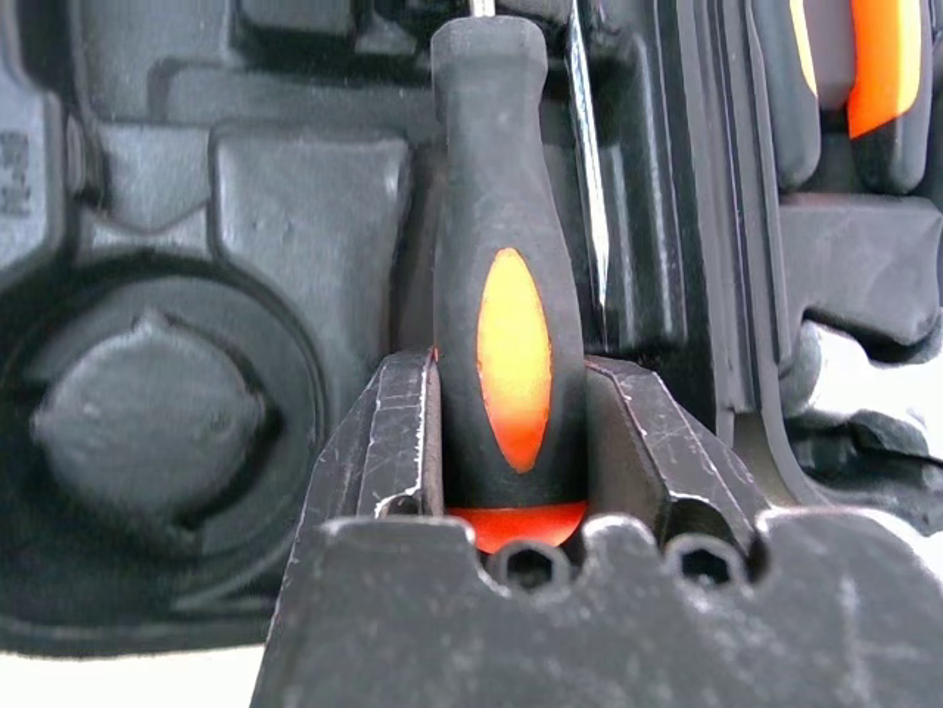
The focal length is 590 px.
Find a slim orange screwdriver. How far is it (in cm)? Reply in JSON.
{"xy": [509, 332], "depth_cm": 8.3}
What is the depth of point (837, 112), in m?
0.14
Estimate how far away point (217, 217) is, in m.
0.10
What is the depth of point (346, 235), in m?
0.10
